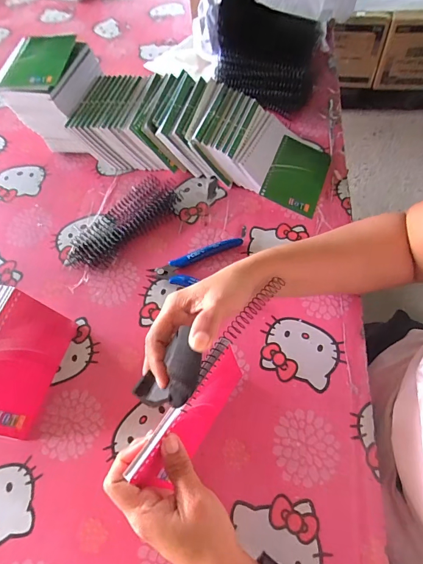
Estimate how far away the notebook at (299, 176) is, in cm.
49.0
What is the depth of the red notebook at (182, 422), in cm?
30.7
